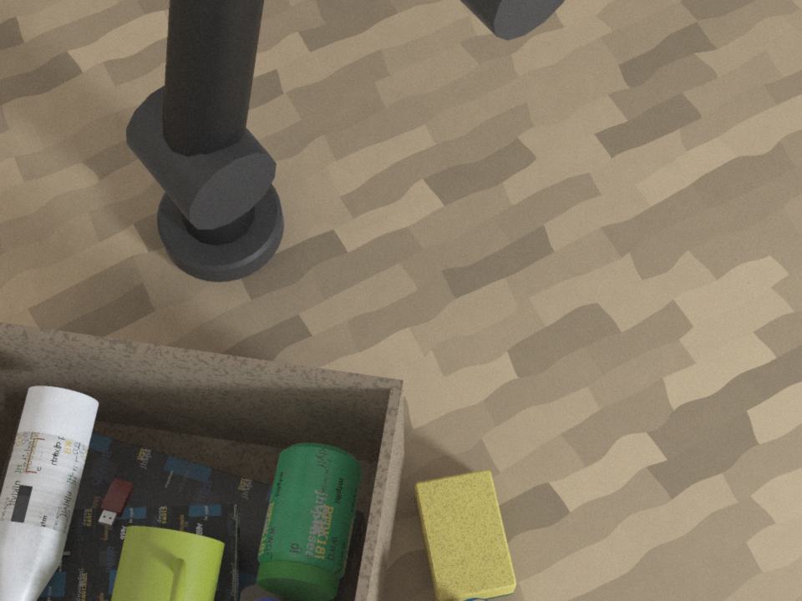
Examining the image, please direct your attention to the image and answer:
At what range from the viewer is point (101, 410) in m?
1.196

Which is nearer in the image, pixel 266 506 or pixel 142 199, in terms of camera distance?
pixel 266 506

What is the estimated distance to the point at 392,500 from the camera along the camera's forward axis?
1.103m

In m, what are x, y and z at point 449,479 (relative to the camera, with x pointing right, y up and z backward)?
(0.046, -0.171, -1.165)

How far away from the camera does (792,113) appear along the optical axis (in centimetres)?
138.1

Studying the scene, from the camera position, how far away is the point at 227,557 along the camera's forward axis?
1037mm

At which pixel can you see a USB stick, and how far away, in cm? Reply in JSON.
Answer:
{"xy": [115, 502], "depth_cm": 105.2}

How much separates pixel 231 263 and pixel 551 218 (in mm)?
348

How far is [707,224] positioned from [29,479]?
749 mm

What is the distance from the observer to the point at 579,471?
120.9cm

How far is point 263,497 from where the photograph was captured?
114.4 centimetres

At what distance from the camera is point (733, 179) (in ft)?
4.415

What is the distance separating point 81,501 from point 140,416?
0.101 metres

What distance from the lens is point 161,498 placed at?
1143mm

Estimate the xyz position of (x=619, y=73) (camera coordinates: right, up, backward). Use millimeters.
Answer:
(251, 261, -1404)

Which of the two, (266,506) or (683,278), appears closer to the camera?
(266,506)

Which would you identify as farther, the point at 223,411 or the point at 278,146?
the point at 278,146

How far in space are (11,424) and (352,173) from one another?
44.7cm
